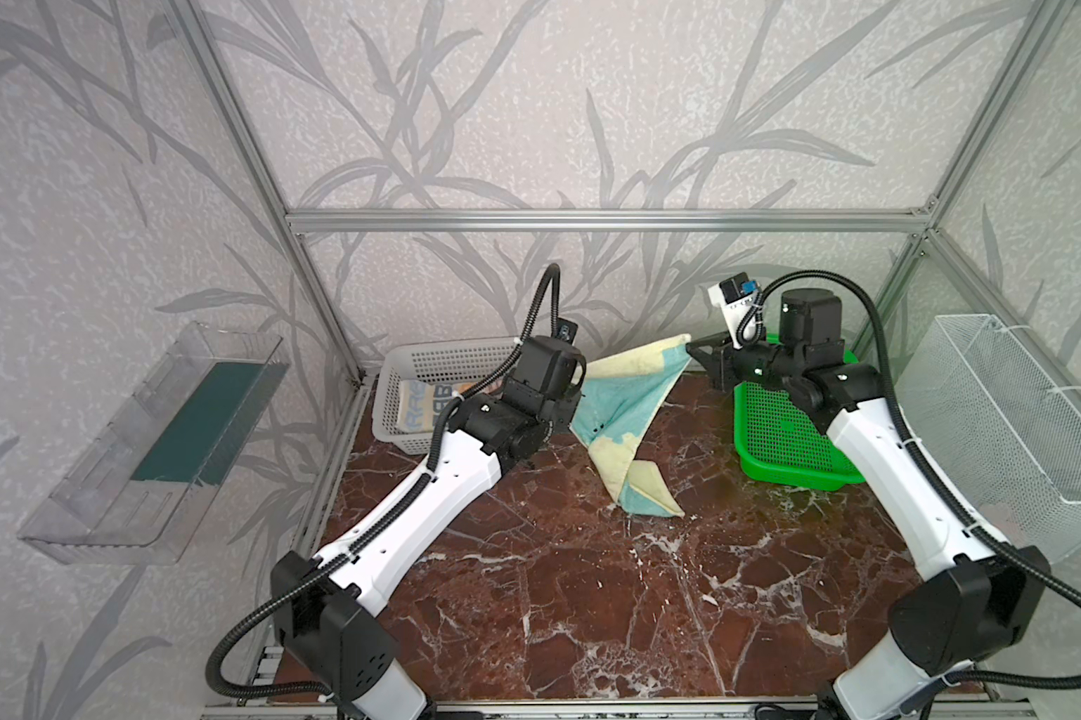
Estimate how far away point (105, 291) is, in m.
0.62
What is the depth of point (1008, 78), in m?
0.78
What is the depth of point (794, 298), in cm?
60.1
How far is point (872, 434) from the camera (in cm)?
52.3
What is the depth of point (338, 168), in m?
0.91
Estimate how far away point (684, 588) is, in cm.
90.4
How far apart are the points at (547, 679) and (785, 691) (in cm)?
36.9
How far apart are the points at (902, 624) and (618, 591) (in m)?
0.48
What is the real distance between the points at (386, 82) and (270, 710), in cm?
99.4
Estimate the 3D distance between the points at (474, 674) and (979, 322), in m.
0.97
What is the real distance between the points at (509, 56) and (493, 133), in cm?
11.6
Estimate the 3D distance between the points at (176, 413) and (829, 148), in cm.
111.0
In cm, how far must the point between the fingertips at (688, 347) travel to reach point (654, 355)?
5.4
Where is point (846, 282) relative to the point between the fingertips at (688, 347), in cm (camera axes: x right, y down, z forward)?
16.1, -5.9, -15.4
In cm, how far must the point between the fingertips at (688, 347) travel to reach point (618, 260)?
36.1
